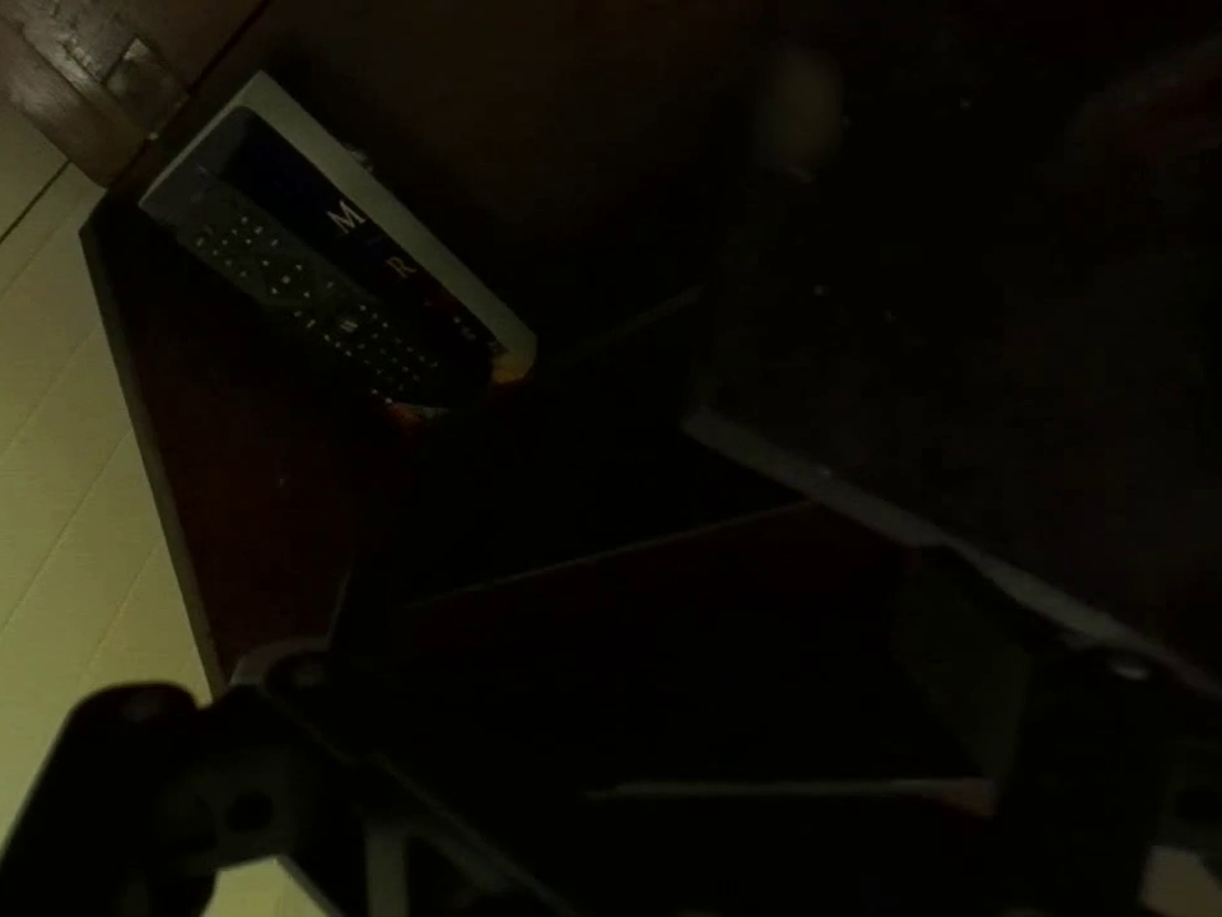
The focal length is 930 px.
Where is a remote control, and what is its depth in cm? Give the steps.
Position in the image: (297, 292)
Edge pixels: (183, 206), (457, 401)
Size in the image = √((457 - 183)² + (401 - 206)²) = 336 px
True size ≈ 16.4 cm
Distance = focal length · true size / size in the image = 930 · 16.4 / 336 = 45.4 cm
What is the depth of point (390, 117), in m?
0.428
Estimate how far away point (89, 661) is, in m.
0.885
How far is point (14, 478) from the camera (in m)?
0.878
